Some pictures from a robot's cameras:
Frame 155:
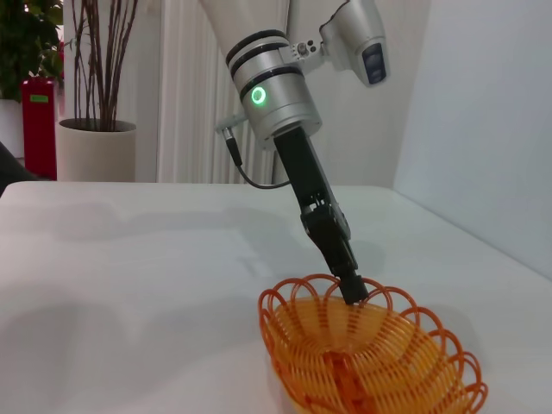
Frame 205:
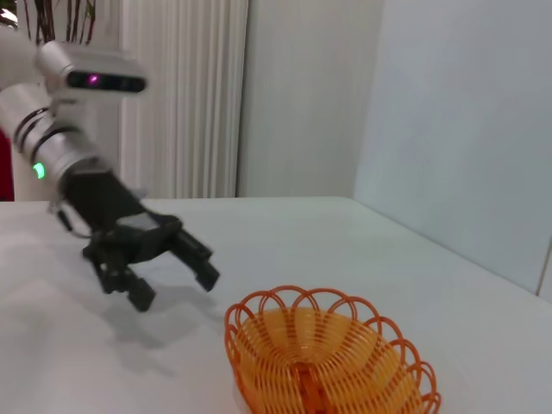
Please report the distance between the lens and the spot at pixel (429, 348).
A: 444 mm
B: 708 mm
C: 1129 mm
A
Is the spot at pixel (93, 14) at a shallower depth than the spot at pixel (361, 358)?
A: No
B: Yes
A
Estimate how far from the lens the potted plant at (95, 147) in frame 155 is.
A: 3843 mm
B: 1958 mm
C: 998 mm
B
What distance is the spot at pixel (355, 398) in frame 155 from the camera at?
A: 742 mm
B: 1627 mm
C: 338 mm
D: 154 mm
C
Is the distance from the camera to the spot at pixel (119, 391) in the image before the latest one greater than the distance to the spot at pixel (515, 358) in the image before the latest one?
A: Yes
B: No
B
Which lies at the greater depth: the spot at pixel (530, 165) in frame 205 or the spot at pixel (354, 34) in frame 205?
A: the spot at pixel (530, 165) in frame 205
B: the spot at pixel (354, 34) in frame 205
B
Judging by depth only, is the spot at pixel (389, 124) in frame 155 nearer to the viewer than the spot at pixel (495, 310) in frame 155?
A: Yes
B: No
B
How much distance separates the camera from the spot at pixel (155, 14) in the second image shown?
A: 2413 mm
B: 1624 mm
B
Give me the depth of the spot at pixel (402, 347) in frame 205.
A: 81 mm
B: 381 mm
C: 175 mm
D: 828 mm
B
